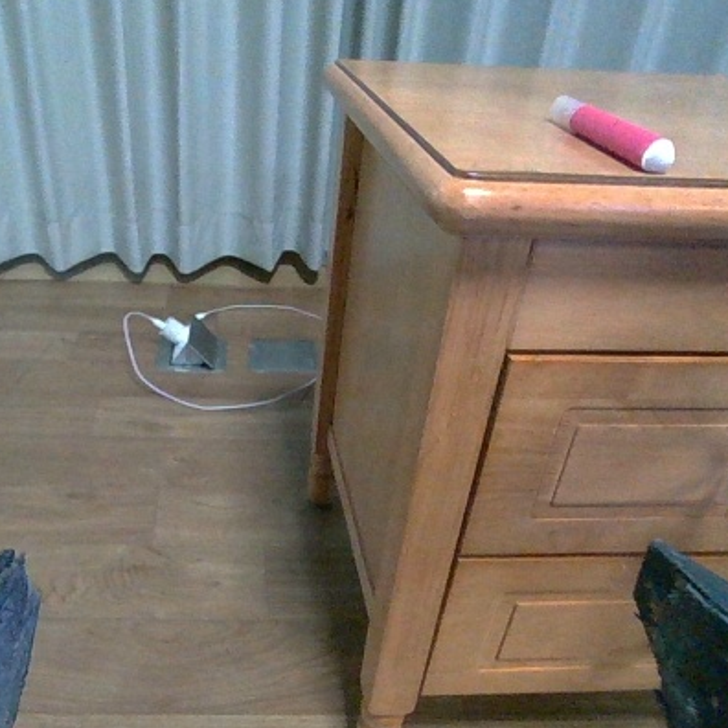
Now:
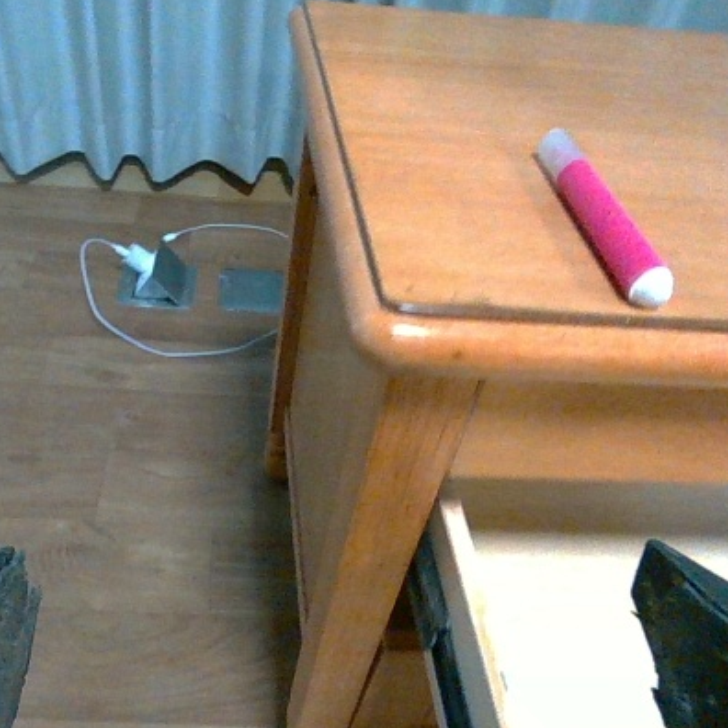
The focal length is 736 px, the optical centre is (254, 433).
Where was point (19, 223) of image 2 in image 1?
[60, 310]
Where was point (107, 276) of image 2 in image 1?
[145, 349]
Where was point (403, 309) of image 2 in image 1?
[471, 175]
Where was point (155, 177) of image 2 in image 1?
[182, 269]
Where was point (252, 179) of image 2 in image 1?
[271, 268]
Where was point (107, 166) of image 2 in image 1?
[138, 262]
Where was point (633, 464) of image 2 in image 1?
[662, 328]
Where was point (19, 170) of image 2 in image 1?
[59, 268]
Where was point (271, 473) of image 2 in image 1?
[315, 499]
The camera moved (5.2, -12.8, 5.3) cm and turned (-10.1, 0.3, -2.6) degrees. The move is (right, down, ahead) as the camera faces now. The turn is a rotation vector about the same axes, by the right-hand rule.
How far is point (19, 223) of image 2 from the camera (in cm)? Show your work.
Match in image 1: (60, 310)
Lens distortion: small
With the camera's turn undone = (60, 310) rotated by (10.1, -0.3, 2.6) degrees = (56, 161)
Shift in y = 161 - 223 = -62 px
Pixels from centre = 161 - 433 = -272 px
Depth = (focal length * move down - pixels from centre * move ahead) / shift = (736 * (-12.8) - (-272) * 5.3) / (-62) = (-9420.8 - (-1441.6)) / (-62) = -7979.2 / (-62) = 128.7 cm
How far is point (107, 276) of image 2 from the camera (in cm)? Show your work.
Match in image 1: (145, 349)
Lens distortion: small
With the camera's turn undone = (145, 349) rotated by (10.1, -0.3, 2.6) degrees = (144, 208)
Shift in y = 208 - 276 = -68 px
Pixels from centre = 208 - 433 = -225 px
Depth = (focal length * move down - pixels from centre * move ahead) / shift = (736 * (-12.8) - (-225) * 5.3) / (-68) = (-9420.8 - (-1192.5)) / (-68) = -8228.3 / (-68) = 121.0 cm
